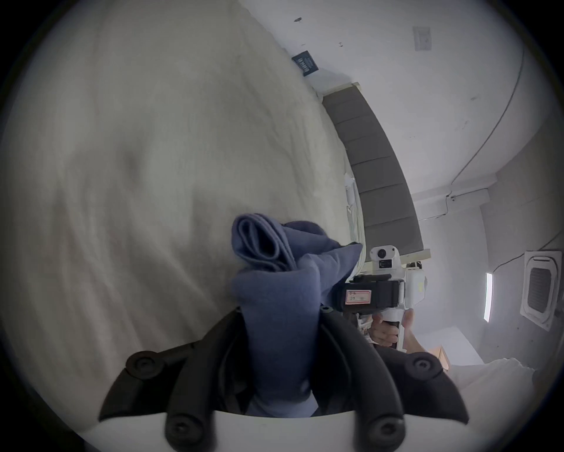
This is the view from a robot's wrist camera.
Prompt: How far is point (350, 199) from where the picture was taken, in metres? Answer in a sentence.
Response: Point (350, 199) appears at a camera distance of 0.660 metres.

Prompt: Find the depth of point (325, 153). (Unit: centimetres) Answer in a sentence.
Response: Point (325, 153) sits 46.7 centimetres from the camera.

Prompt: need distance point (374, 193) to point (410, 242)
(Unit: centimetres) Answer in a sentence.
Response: A straight line from point (374, 193) to point (410, 242) would be 29.6 centimetres long.

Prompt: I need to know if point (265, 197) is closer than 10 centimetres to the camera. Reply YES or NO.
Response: NO

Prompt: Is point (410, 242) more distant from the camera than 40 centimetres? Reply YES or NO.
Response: YES

